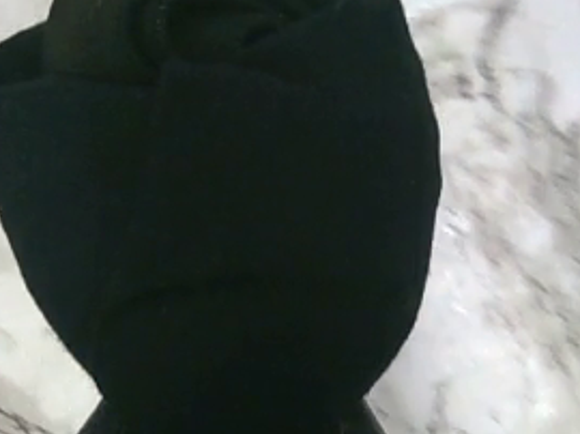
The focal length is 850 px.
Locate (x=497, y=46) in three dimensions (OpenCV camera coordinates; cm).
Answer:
(5.7, -4.7, 23.6)

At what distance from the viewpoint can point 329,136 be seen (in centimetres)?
9.9

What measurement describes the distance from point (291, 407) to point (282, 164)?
0.105 feet

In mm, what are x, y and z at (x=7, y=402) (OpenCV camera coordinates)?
(-89, 58, 260)

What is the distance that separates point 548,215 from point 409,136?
0.151m

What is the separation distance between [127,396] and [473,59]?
162mm

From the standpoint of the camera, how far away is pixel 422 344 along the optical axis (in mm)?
250

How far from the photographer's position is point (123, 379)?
4.24 inches

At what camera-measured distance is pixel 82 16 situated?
110 millimetres

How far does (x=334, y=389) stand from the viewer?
0.358ft

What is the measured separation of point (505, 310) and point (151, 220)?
0.169 m

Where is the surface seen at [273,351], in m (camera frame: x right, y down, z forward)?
(-0.002, 0.017, 0.105)

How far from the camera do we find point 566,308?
246mm

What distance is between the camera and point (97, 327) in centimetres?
11.0

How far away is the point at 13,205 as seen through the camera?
0.375 ft

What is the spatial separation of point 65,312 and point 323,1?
0.053m

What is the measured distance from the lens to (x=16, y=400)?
0.260 meters
